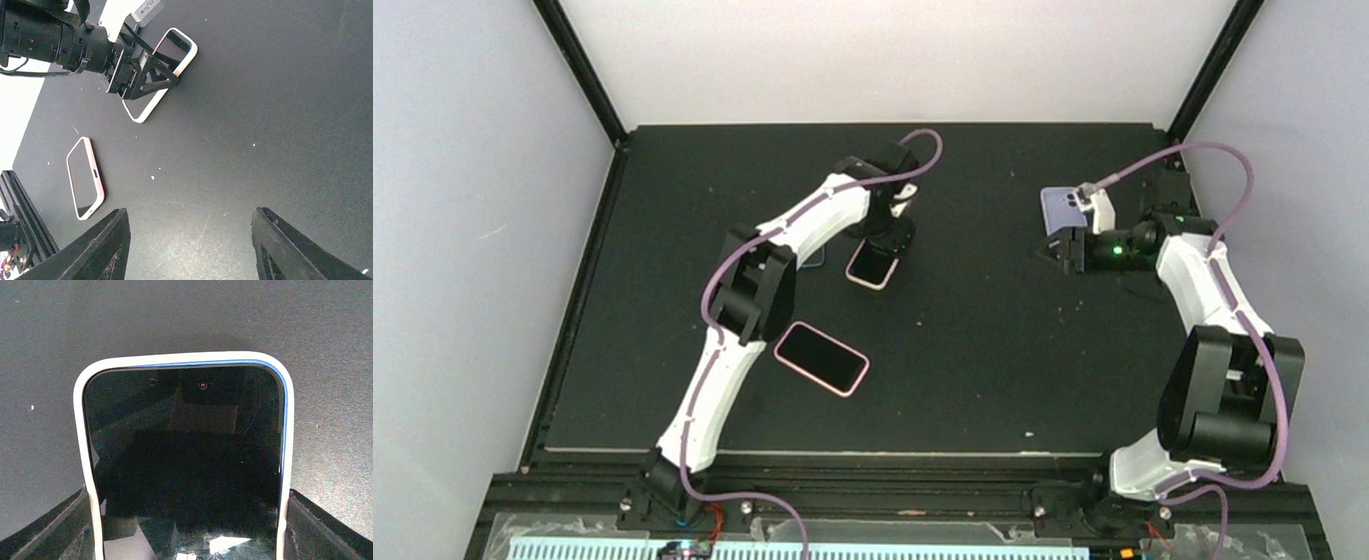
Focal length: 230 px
Where along the depth axis is the phone located at 187,454, counting from the camera, in m? Round it. Number only.
Answer: 0.08
Estimate how far from the lens the matte table located at 58,338 is. Use m. Round it. Number only.
Answer: 0.09
Compute the depth of the surface at 264,502 in camera coordinates. Use m. Round it. Number only.
Answer: 0.08
how far away is the surface at 207,457 from the camera in this shot
Use m. Round it. Number only.
Answer: 0.08
